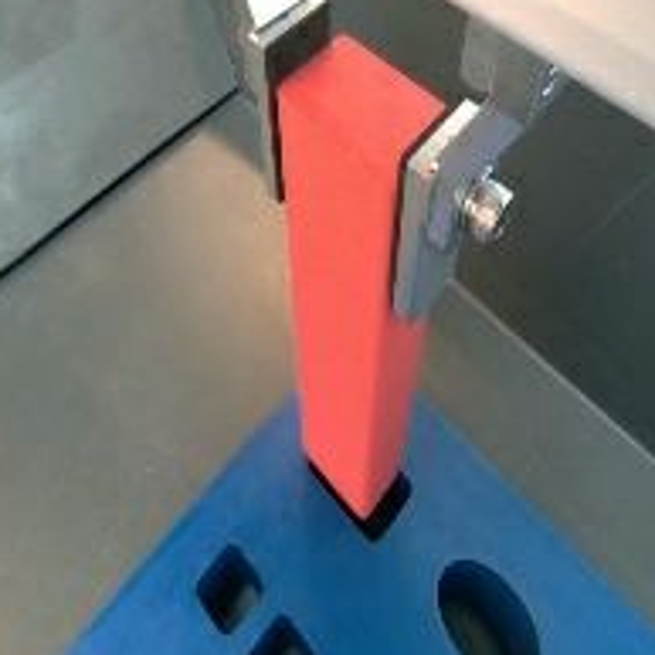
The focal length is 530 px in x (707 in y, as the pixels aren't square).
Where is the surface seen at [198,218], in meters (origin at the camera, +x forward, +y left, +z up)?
(0.390, 0.095, 0.060)

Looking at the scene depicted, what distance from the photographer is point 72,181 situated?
15.41 inches

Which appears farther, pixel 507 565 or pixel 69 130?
pixel 69 130

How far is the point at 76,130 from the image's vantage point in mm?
394

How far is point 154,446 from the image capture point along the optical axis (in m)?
0.310

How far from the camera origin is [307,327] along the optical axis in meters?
0.176

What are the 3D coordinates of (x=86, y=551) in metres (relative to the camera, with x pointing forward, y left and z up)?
(0.283, 0.130, -0.091)

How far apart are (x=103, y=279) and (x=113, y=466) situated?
11.0cm

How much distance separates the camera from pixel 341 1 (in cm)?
35.5

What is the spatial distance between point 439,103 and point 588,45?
52 mm

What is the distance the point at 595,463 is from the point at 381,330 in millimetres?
216

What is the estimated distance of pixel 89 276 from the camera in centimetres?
36.8

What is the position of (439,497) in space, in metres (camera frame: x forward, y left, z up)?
(0.241, -0.051, -0.058)

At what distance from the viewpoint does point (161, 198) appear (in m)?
0.401

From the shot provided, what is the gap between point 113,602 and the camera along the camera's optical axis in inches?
8.83

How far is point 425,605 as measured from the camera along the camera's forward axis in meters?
0.220

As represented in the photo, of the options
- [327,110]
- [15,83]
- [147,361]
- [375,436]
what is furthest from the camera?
[15,83]

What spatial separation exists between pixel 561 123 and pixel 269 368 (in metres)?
0.196

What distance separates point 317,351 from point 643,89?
12.2 centimetres

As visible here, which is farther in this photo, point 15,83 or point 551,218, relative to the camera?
point 15,83

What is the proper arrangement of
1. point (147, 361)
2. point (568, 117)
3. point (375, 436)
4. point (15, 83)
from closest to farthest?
point (375, 436)
point (568, 117)
point (147, 361)
point (15, 83)

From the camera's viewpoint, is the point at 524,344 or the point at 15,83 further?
the point at 15,83

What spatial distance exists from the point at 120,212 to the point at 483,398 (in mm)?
278
